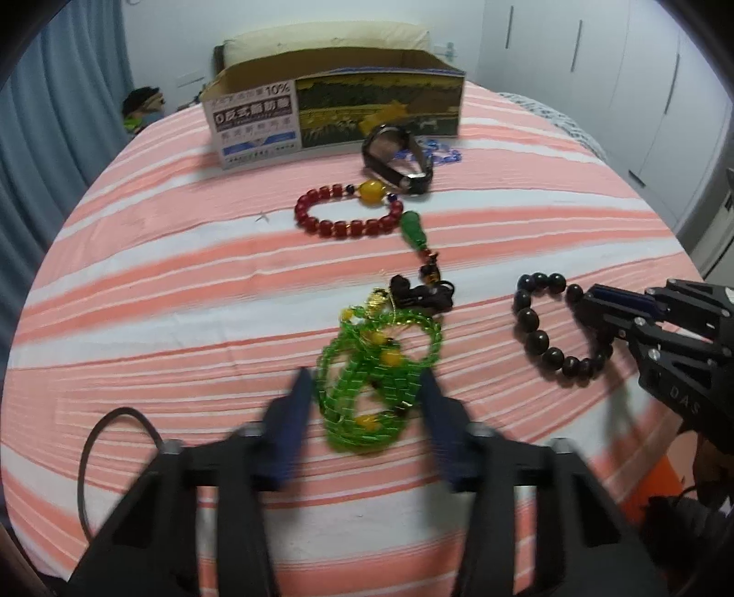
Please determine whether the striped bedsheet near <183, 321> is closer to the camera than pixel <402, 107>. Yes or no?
yes

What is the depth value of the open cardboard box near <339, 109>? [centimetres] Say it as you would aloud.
twenty-one centimetres

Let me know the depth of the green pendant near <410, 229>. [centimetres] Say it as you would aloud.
sixteen centimetres

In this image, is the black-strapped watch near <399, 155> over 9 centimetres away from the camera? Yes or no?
yes

